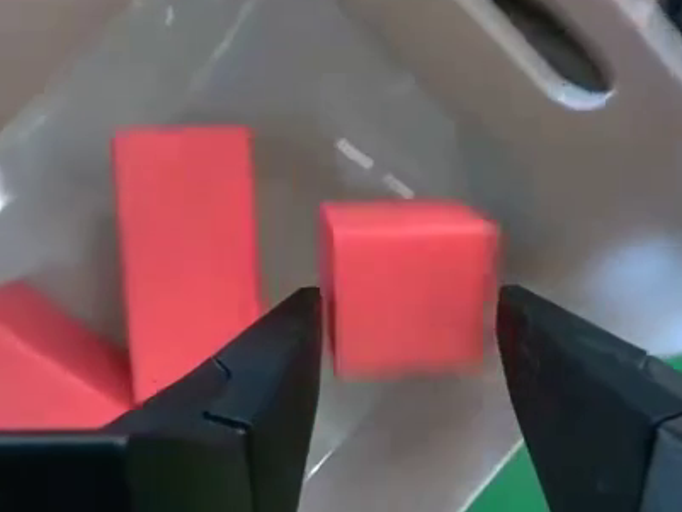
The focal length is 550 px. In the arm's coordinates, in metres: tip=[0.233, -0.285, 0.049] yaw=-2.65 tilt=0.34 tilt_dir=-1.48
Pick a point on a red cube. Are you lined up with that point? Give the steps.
Red cube: at (409, 286)
Spot straight below the gripper: (424, 314)
Error right in the image: about -0.005 m
Error up in the image: about 0.006 m
Image right, in the arm's axes = (cos(yaw), sin(yaw)) = (cos(-2.65), sin(-2.65)) = (-0.882, -0.472)
Image up, in the arm's axes = (-sin(yaw), cos(yaw)) = (0.472, -0.882)
Move = error right * image right + error up * image up = -0.005 * (-0.882, -0.472) + 0.006 * (0.472, -0.882) = (0.007, -0.003) m
Target = tip + move = (0.233, -0.285) + (0.007, -0.003) = (0.240, -0.288) m
Distance to move = sqrt(0.007^2 + (-0.003)^2) = 0.008 m
Lined up (within 0.02 m)? 0.008 < 0.02, so yes
